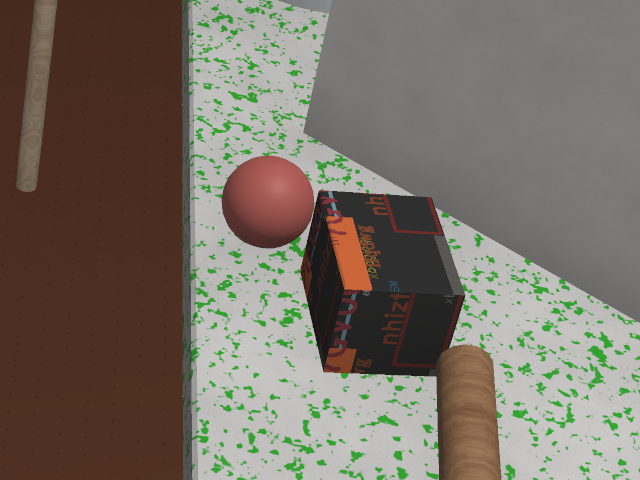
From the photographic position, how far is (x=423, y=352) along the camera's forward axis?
0.733m

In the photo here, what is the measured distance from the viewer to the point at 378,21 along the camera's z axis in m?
0.823

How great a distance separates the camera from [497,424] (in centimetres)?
69.7

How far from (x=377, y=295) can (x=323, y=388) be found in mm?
48

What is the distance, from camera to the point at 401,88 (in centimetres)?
83.1

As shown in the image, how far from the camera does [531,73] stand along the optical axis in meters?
0.783

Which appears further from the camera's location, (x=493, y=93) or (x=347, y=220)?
(x=493, y=93)

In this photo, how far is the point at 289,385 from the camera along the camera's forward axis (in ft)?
2.365

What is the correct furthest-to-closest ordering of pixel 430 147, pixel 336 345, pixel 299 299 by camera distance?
pixel 430 147, pixel 299 299, pixel 336 345

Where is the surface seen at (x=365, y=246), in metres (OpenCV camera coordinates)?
(0.019, 0.003, 0.729)

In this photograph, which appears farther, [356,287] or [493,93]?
[493,93]

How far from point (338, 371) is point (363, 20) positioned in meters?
0.190

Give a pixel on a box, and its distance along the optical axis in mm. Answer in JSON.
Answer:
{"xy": [380, 284], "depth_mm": 710}

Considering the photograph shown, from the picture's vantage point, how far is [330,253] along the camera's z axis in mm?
730

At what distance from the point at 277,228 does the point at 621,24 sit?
0.581ft

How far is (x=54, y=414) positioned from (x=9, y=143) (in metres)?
0.545

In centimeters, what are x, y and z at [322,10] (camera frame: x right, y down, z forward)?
(0.1, -13.3, 98.6)

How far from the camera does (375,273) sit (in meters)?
0.715
